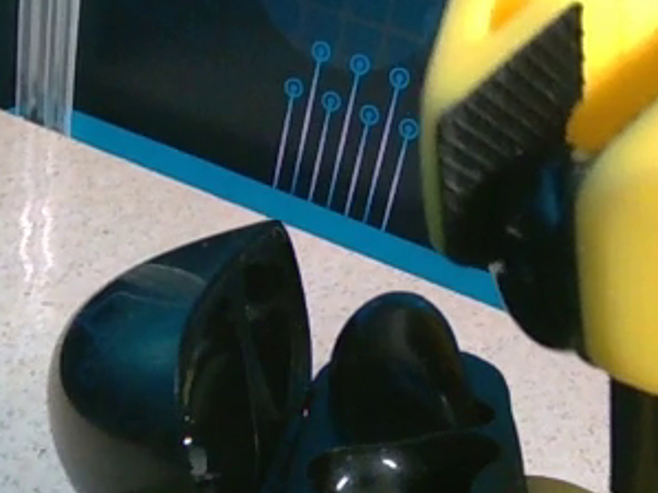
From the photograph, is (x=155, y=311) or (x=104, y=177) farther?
(x=104, y=177)

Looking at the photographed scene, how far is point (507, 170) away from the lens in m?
0.07

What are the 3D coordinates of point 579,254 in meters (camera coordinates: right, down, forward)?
(0.016, 0.000, 0.052)

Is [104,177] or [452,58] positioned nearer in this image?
[452,58]

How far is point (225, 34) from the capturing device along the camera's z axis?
0.76m

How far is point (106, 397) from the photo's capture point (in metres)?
0.06

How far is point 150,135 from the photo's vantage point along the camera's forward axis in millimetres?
837

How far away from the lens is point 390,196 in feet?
2.44

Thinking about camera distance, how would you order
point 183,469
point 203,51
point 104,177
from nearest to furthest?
point 183,469 < point 104,177 < point 203,51

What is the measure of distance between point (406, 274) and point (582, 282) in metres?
0.63

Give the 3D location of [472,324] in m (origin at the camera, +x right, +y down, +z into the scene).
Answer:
(0.106, 0.058, 0.631)

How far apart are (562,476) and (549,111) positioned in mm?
472

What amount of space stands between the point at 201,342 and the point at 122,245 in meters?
0.59

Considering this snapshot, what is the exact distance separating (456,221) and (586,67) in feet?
0.06

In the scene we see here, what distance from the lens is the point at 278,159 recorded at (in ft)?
2.56

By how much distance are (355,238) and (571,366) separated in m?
0.23

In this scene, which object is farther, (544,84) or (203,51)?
(203,51)

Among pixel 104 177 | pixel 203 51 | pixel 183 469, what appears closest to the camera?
pixel 183 469

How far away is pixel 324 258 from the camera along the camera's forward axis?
0.68 metres

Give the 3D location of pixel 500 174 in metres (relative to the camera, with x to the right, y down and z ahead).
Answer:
(0.014, -0.006, 0.067)

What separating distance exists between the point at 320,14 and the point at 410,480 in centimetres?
67.3

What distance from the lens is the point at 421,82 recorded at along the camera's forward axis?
2.273ft

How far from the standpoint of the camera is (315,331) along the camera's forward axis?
0.58m
